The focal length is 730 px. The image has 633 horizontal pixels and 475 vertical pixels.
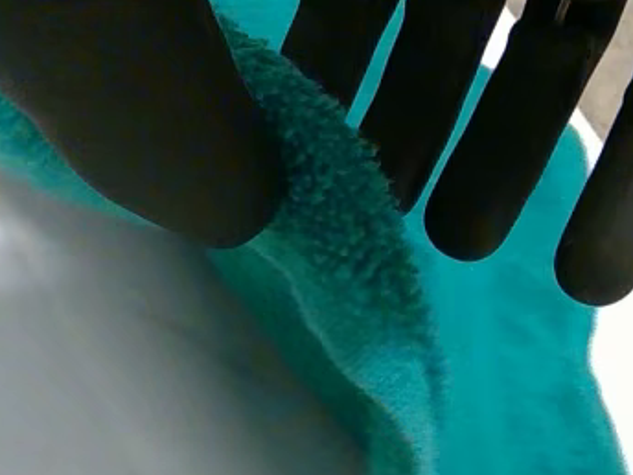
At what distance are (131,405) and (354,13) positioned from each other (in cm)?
9.8

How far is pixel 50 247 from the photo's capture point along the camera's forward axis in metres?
0.175

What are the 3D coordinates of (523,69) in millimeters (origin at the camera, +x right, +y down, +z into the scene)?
(38, -30, 131)

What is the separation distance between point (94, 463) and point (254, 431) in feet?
0.139

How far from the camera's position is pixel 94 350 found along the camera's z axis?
168 millimetres

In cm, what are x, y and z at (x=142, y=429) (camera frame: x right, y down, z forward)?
(-3.9, 4.3, 16.3)

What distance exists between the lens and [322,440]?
194mm

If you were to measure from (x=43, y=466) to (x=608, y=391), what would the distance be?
267mm

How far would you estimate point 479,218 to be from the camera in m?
0.133

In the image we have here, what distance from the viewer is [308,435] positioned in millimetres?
192

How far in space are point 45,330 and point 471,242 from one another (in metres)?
0.095

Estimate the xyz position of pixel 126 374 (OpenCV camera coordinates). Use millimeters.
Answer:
(-44, 32, 169)

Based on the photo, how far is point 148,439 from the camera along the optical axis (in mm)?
163

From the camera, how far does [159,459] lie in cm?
16.2

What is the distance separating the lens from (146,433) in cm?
16.4

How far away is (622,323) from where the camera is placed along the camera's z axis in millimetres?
394
